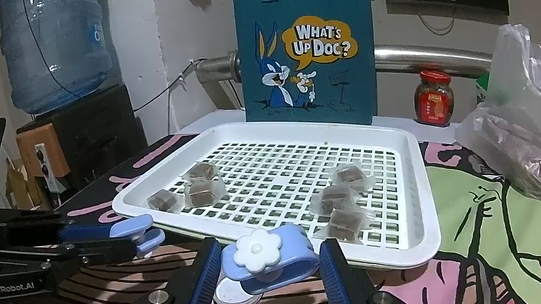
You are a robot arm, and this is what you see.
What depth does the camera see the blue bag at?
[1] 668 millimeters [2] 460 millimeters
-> [2] 460 millimeters
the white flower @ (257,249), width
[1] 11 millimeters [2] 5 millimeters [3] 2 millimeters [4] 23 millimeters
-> [4] 23 millimeters
